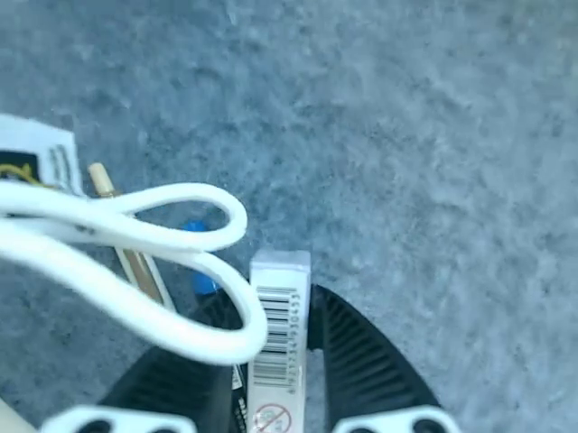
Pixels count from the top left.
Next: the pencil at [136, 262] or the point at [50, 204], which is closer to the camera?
The point at [50, 204].
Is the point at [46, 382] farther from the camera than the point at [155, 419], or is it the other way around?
The point at [46, 382].
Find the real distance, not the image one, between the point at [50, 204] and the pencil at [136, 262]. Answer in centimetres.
8.3 cm.
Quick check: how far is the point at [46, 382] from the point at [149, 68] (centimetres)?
13.4 cm.
